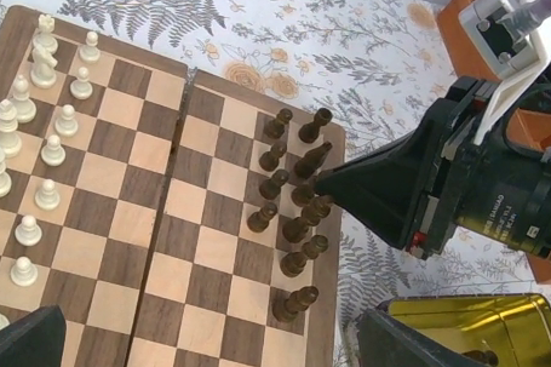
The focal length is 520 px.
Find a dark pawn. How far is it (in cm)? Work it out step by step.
Position in the image: (310, 130)
Edges: (301, 140), (329, 112)
Span in the image = √((329 - 301)² + (140 - 112)²) = 40 px
Real span ≈ 3.2 cm
Depth = focal length · real span / span in the image = 520 · 3.2 / 40 = 41.6 cm
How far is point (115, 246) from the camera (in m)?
0.348
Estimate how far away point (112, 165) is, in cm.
37.0
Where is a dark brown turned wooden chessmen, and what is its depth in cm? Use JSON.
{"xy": [288, 305], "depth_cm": 35.7}
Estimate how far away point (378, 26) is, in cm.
58.9
